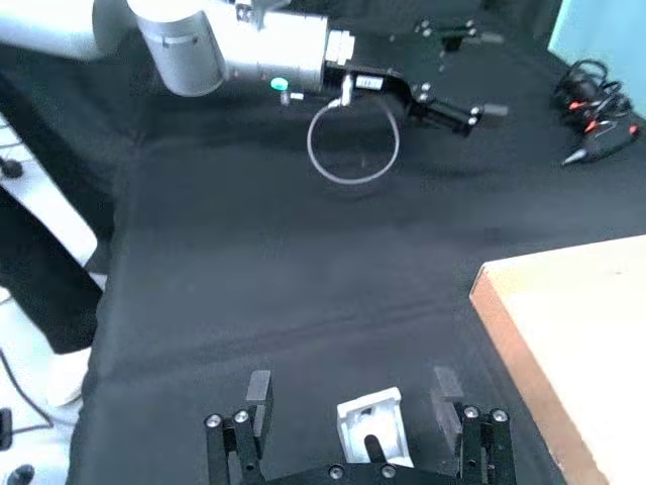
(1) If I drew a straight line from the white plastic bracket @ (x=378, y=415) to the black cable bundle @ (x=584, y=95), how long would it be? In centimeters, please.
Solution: 42.9 cm
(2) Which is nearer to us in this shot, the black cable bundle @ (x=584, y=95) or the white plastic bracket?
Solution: The white plastic bracket
